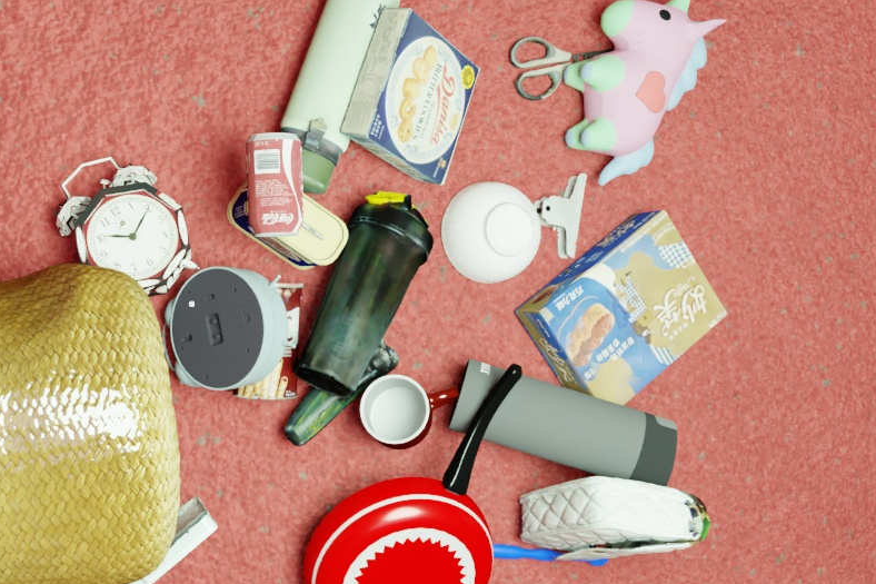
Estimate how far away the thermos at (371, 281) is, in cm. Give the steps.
Edges: (409, 196), (314, 387)
Actual size parallel to the image plane ~ 22.5 cm
Size in the image = sqrt((409 - 314)**2 + (387 - 196)**2) = 213 px
Focal length ~ 1020 px
Distance from the camera = focal length * actual size / size in the image = 1020 * 22.5 / 213 = 107.7 cm
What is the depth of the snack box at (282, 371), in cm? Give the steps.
Edges: (301, 283), (260, 399)
Actual size parallel to the image plane ~ 13.0 cm
Size in the image = sqrt((301 - 260)**2 + (399 - 283)**2) = 123 px
Distance from the camera = focal length * actual size / size in the image = 1020 * 13.0 / 123 = 107.8 cm
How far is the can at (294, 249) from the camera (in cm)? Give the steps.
Edges: (238, 190), (339, 256)
Actual size parallel to the image plane ~ 12.7 cm
Size in the image = sqrt((339 - 238)**2 + (256 - 190)**2) = 121 px
Distance from the camera = focal length * actual size / size in the image = 1020 * 12.7 / 121 = 107.1 cm
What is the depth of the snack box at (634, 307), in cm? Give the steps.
Edges: (552, 370), (693, 257)
Actual size parallel to the image plane ~ 21.3 cm
Size in the image = sqrt((693 - 552)**2 + (370 - 257)**2) = 181 px
Distance from the camera = focal length * actual size / size in the image = 1020 * 21.3 / 181 = 120.0 cm
